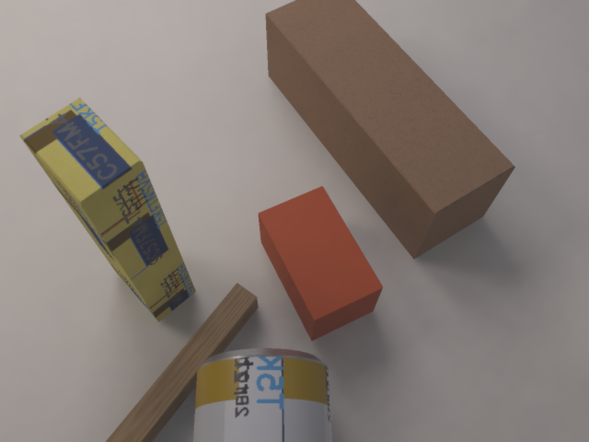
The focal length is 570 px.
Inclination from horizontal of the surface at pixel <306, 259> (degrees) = 0
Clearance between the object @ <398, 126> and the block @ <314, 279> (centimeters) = 3.3
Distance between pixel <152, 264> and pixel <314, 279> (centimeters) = 8.5
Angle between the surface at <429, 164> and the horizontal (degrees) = 0
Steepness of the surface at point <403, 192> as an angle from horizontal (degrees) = 90
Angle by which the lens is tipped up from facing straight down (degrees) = 28
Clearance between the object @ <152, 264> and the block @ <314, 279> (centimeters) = 4.9
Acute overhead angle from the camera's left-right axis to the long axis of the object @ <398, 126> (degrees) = 58
